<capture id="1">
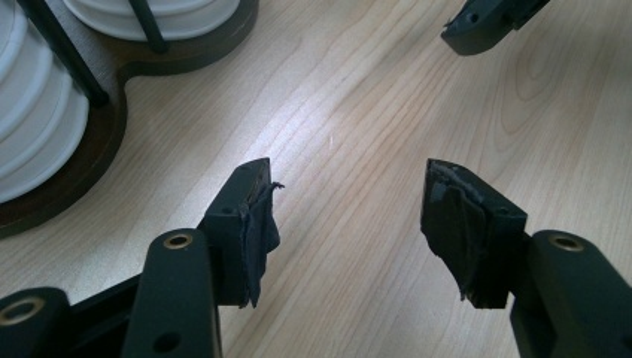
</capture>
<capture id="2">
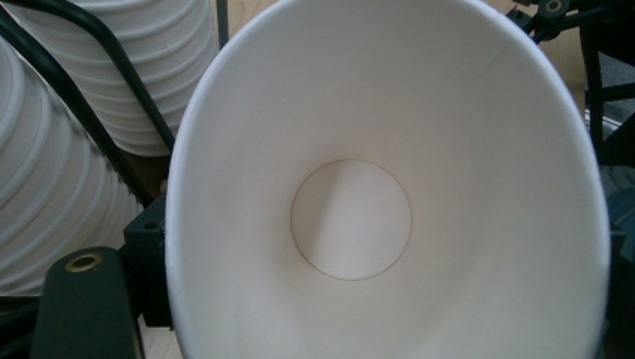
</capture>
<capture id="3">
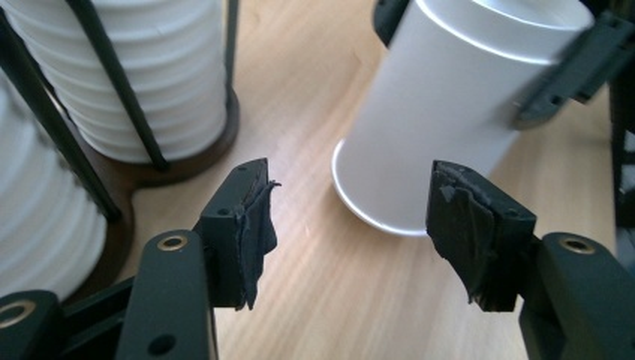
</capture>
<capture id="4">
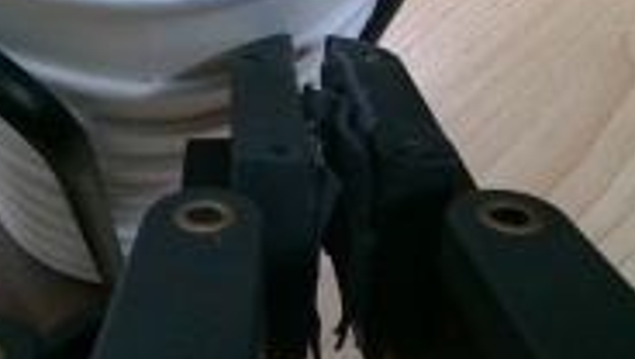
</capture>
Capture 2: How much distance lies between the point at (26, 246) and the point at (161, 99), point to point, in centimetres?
9.2

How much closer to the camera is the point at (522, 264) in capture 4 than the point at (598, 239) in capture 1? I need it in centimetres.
10.6

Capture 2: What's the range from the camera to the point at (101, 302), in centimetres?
5.3

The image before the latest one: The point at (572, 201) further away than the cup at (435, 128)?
yes

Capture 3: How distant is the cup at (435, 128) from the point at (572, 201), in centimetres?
20.6

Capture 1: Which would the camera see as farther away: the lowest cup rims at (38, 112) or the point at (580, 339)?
lowest cup rims at (38, 112)

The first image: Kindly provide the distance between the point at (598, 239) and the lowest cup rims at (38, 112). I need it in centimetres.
26.2

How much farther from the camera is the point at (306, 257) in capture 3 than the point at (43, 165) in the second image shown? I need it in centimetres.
8.3

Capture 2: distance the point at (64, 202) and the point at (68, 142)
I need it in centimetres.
2.3

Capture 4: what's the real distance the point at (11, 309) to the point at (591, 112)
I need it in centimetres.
19.7

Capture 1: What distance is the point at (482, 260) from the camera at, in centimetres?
7.2

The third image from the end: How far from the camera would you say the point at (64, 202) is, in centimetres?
12.5

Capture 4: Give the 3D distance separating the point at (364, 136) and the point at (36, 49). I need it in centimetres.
4.0

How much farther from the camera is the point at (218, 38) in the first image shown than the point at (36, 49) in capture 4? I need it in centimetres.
7.9

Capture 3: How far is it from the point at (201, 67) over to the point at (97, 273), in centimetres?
11.1

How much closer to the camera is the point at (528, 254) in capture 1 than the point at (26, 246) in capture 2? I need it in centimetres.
4.9

